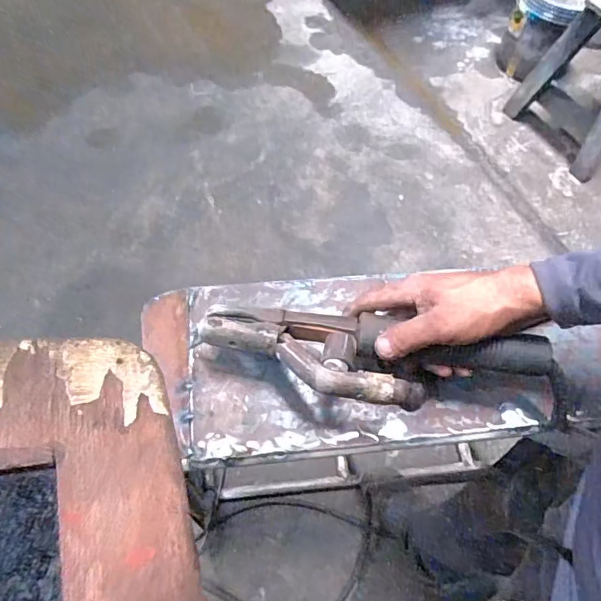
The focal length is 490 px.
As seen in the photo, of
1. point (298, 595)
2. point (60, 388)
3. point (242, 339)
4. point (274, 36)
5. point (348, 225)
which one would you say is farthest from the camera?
point (274, 36)

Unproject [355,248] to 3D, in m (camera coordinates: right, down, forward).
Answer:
(0.170, -0.161, 1.542)

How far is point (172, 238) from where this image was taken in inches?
59.70

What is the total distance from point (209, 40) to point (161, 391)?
2.065m

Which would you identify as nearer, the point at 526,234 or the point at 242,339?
the point at 242,339

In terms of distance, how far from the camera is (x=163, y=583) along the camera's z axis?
20.2 cm

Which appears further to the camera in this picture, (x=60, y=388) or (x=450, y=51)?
(x=450, y=51)

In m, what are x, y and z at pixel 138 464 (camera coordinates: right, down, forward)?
(-0.074, 0.075, 0.224)

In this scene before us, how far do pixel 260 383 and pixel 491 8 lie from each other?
2401 mm

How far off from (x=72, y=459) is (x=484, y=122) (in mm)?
1973

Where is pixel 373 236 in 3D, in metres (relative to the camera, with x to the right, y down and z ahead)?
(0.233, -0.206, 1.582)

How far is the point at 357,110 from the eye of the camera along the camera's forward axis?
1.876 meters

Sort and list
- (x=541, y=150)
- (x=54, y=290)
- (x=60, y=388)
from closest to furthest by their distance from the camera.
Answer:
(x=60, y=388)
(x=54, y=290)
(x=541, y=150)

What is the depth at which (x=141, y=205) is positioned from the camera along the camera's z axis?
159.8 centimetres

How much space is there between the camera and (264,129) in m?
1.749

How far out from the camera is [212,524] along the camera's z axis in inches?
44.45

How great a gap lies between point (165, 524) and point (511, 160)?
1859mm

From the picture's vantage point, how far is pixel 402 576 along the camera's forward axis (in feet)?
3.706

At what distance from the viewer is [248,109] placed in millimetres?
1806

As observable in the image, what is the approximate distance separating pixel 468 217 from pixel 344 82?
0.762m

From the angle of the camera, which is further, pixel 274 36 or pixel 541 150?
pixel 274 36

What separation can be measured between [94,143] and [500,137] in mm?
1440

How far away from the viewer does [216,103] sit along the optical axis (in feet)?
5.887
